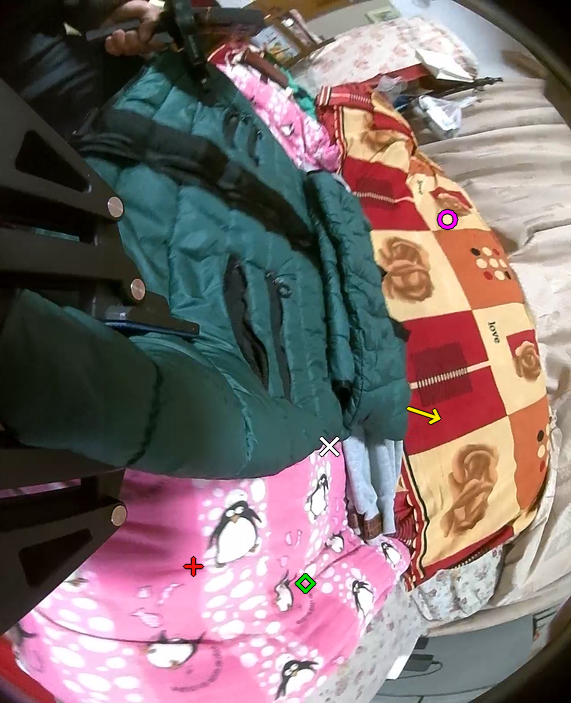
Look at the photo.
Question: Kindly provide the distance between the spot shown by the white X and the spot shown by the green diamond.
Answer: about 17.7 cm

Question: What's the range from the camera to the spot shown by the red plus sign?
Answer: about 13.5 cm

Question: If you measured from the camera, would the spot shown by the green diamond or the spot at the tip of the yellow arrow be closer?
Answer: the spot shown by the green diamond

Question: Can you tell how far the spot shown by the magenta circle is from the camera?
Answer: about 60.0 cm

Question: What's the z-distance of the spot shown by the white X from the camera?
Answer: about 32.2 cm

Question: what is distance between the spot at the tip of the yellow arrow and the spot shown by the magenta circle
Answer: about 59.4 cm

